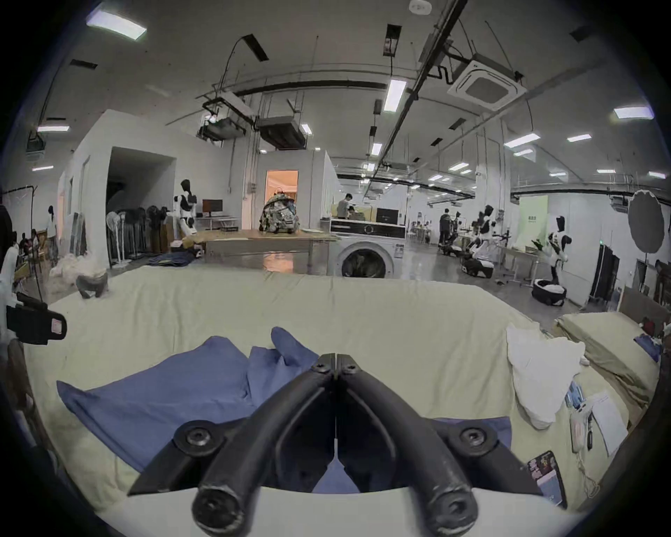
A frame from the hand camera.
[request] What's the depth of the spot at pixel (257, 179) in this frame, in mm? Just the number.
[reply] 6063
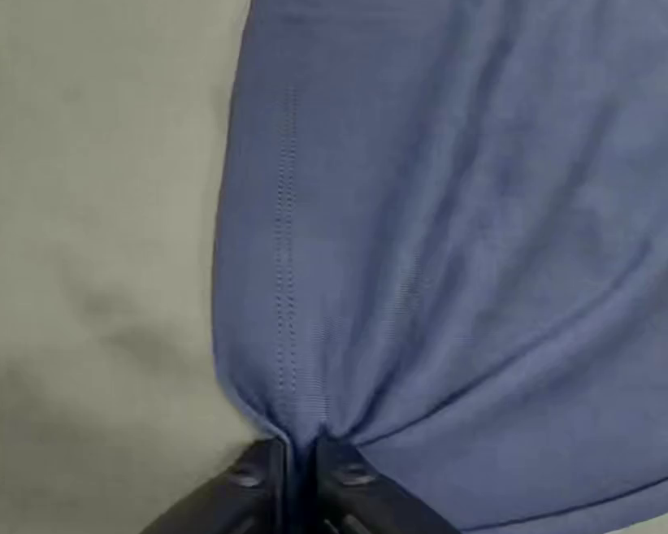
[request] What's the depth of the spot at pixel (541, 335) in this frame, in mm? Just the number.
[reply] 155
